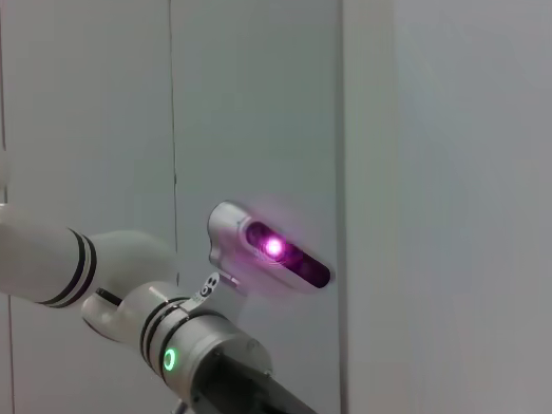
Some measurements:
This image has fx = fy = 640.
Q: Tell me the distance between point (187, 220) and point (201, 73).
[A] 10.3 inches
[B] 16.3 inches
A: A
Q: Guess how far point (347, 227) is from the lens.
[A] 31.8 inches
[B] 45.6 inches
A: B
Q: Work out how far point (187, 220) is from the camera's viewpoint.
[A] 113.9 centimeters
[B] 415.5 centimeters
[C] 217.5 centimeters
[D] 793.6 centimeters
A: A
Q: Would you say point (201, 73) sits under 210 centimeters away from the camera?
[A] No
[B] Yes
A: B
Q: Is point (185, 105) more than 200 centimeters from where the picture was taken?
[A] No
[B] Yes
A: A
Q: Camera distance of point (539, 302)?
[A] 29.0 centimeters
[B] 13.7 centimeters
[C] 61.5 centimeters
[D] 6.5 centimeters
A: C
